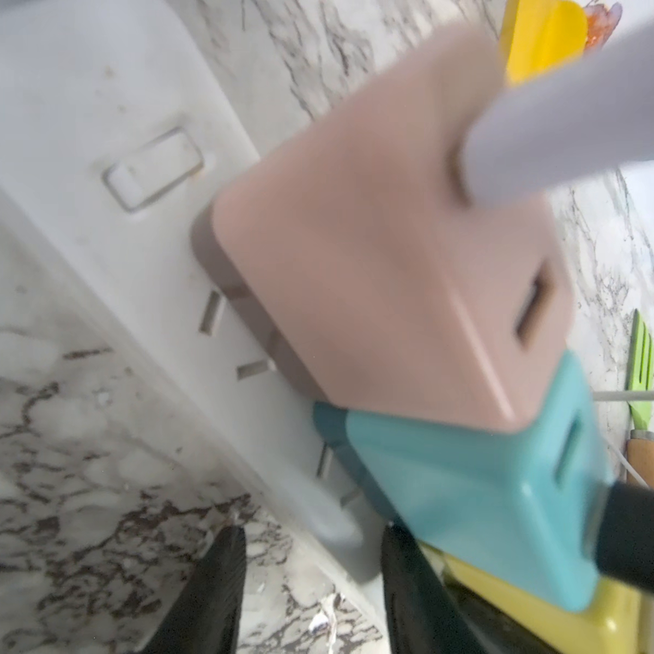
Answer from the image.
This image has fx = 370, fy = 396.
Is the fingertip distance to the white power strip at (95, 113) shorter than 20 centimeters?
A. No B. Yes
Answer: B
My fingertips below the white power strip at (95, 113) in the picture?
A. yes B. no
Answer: A
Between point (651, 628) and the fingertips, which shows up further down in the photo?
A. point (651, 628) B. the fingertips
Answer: A
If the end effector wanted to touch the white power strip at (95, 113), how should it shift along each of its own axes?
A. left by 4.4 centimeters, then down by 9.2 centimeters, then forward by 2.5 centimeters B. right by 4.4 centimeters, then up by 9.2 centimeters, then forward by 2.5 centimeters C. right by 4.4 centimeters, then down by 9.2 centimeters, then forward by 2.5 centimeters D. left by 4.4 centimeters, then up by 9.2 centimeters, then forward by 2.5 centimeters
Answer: D
